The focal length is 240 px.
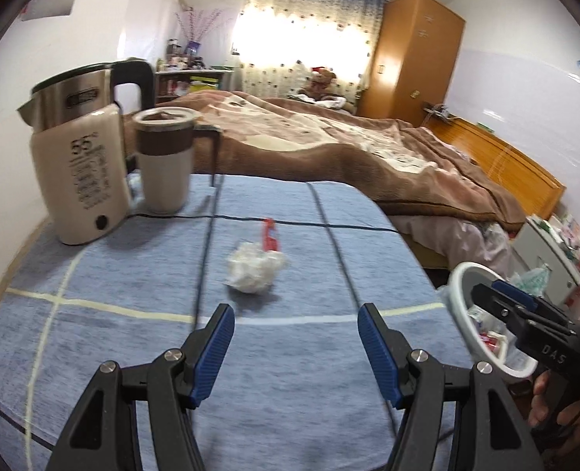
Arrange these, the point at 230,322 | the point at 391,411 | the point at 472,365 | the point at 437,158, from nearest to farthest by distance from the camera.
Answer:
the point at 230,322
the point at 391,411
the point at 472,365
the point at 437,158

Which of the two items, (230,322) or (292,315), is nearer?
(230,322)

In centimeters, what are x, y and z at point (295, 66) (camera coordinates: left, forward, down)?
(-5.3, 214.6, -184.8)

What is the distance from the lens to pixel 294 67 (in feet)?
7.048

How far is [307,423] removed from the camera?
5.55 inches

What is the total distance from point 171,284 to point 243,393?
0.129 metres

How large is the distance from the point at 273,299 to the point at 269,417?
115 mm

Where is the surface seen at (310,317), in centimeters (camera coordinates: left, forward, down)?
(-2.0, 22.1, 7.9)

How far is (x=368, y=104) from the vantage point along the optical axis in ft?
7.102

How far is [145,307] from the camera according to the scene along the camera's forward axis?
0.623 ft

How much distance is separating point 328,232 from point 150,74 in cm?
35.7

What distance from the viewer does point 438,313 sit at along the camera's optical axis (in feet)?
0.818

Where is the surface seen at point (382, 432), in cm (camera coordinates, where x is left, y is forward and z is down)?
(-7.5, 13.6, 16.1)

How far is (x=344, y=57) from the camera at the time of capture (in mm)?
2058

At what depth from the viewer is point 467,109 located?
4.605 feet

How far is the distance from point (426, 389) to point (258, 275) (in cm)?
17.7

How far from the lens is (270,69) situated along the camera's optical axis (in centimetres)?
213.6

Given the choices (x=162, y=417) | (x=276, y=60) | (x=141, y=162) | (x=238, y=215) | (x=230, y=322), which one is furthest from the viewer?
(x=276, y=60)

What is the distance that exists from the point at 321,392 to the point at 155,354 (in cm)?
14.2

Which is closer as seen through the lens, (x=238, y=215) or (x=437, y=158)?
(x=238, y=215)

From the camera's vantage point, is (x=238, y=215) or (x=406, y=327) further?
(x=238, y=215)

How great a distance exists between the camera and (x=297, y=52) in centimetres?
204.9

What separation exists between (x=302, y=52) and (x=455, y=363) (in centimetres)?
283.6
